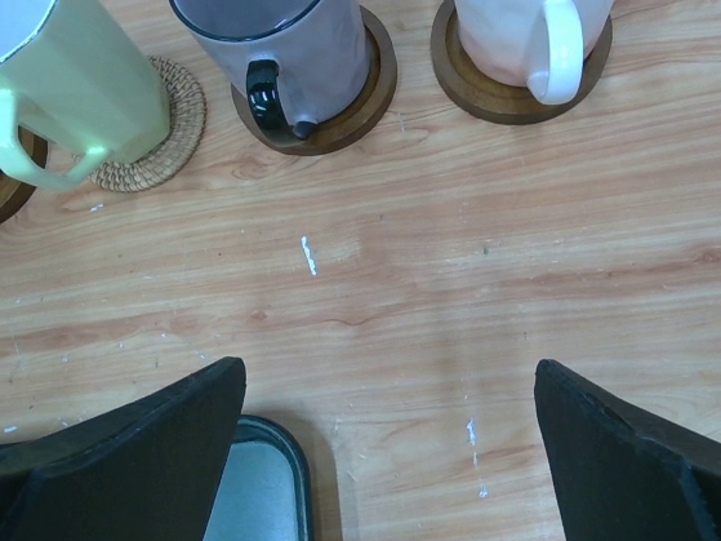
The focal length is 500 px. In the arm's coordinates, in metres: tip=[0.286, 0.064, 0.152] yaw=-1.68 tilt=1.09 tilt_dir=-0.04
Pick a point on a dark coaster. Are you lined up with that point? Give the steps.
Dark coaster: at (355, 111)
Going straight down, the gripper lands at: (430, 395)
Offset right in the picture: about -0.043 m
Offset up in the picture: about 0.173 m
Picture right, in the arm's axes = (cos(yaw), sin(yaw)) = (cos(-1.68), sin(-1.68)) = (-0.109, -0.994)
Picture up, in the arm's axes = (-sin(yaw), cos(yaw)) = (0.994, -0.109)
Move = offset right * picture right + offset up * picture up = -0.043 * (-0.109, -0.994) + 0.173 * (0.994, -0.109) = (0.177, 0.024) m
New position = tip + move = (0.286, 0.064) + (0.177, 0.024) = (0.463, 0.088) m
Distance to move = sqrt(0.177^2 + 0.024^2) = 0.179 m
Lined up (within 0.02 m)? 0.179 >= 0.02, so no
